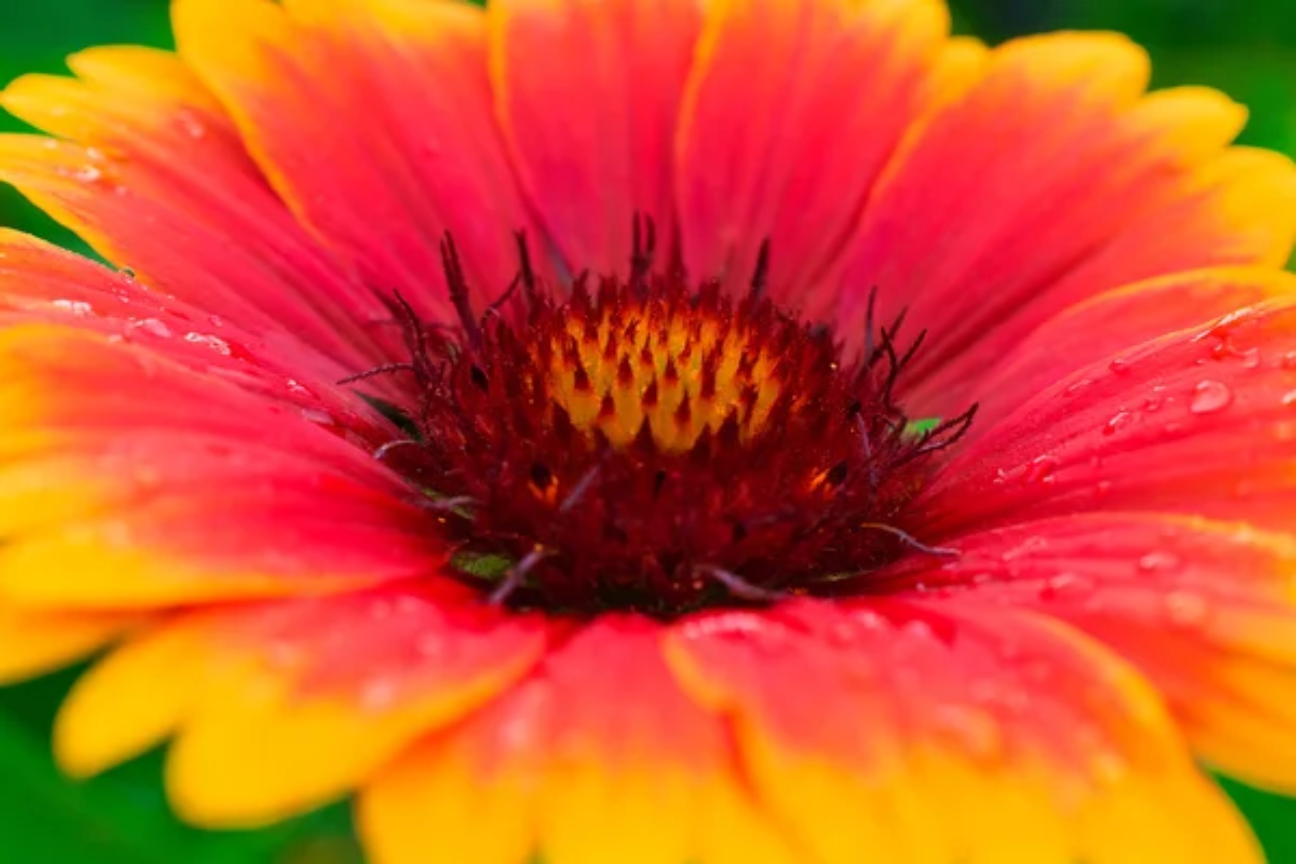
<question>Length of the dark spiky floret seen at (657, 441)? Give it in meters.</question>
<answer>0.030 m</answer>
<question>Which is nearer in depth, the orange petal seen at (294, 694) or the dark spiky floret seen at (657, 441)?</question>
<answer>the orange petal</answer>
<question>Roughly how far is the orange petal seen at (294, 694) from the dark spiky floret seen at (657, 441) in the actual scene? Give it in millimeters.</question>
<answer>37 mm</answer>
